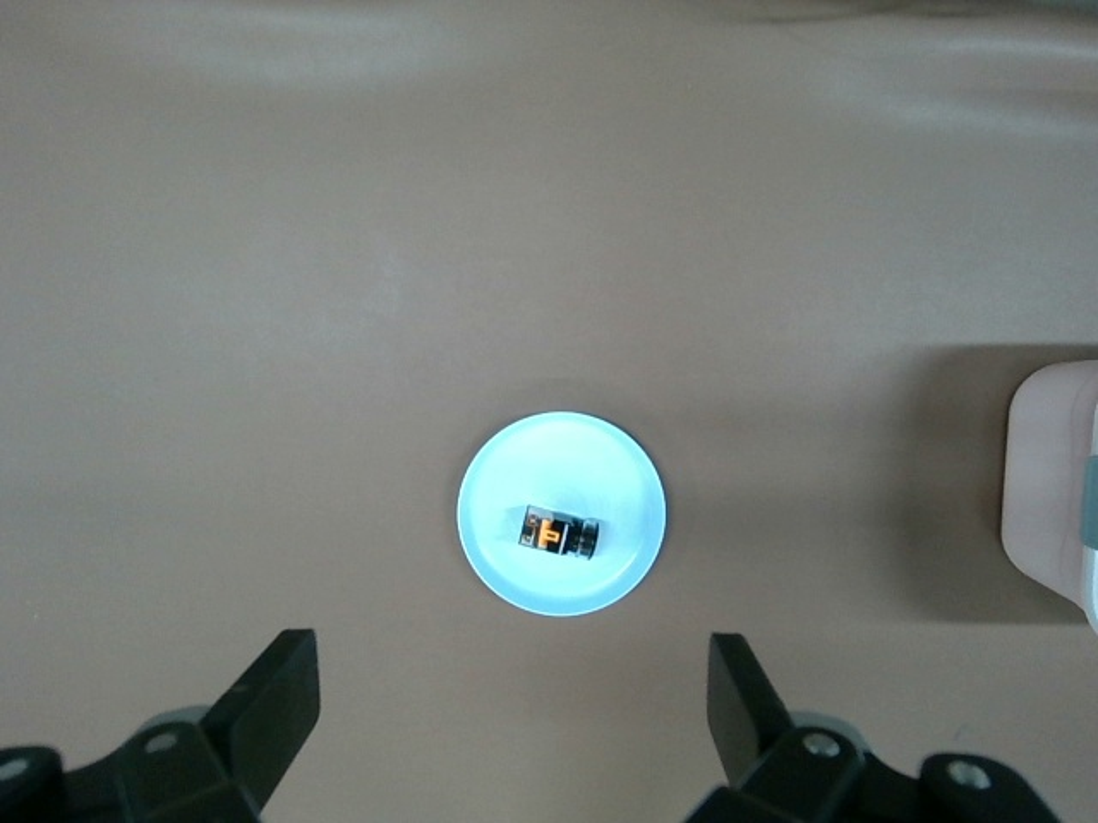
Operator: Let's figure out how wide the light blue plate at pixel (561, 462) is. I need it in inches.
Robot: 7.3 in
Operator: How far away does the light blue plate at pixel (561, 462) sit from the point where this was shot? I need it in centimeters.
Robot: 60.4 cm
